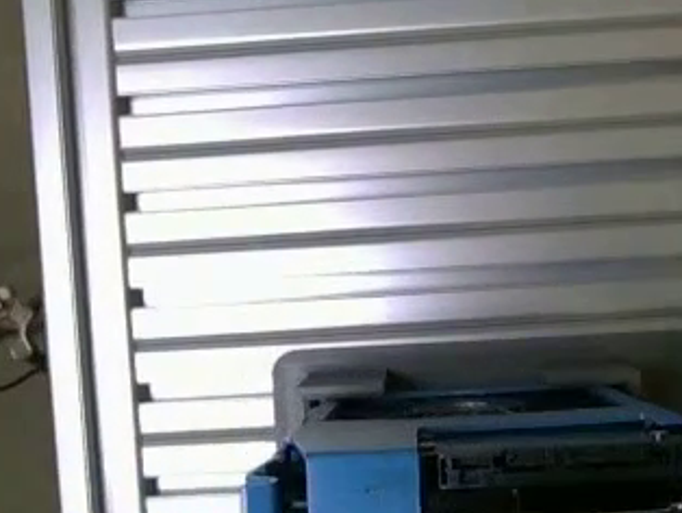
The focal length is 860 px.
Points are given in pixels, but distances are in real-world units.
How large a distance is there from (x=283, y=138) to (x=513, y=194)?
0.098 m

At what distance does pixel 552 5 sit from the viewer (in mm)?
353

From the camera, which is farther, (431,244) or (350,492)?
(431,244)

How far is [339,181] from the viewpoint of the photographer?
35.8cm

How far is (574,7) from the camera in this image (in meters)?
0.352

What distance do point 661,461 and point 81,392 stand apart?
0.829ft

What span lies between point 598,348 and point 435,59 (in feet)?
0.449

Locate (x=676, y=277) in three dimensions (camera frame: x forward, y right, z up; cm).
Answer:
(34.6, 13.9, -0.9)

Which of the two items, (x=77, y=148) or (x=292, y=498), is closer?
(x=292, y=498)

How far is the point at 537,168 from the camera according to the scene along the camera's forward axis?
352 millimetres

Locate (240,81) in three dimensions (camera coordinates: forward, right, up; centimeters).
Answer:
(36.4, -4.2, 7.2)

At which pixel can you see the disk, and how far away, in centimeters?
[496, 468], 19.7 centimeters

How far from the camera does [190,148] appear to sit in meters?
0.366

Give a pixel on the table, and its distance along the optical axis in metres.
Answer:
(561, 40), 0.352 metres

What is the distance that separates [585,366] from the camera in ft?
1.111

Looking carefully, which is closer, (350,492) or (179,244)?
(350,492)

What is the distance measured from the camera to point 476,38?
35.5cm

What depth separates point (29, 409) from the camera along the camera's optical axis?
4.100 feet

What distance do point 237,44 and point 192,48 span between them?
1.9 cm
